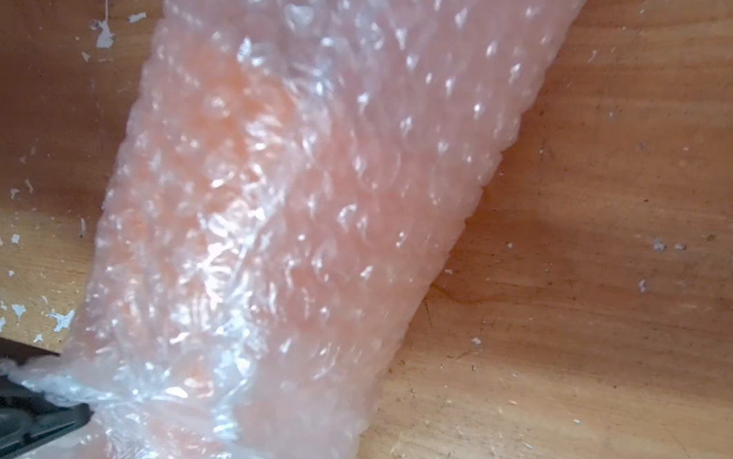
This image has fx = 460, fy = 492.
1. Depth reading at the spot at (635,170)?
~161 millimetres.
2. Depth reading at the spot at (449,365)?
~174 millimetres.
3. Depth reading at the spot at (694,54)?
~159 millimetres.
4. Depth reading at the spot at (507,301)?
~170 millimetres.
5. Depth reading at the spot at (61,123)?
~249 millimetres.
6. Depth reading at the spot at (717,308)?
~148 millimetres.
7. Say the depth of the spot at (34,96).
~257 millimetres.
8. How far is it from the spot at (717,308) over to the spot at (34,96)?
~319 millimetres.
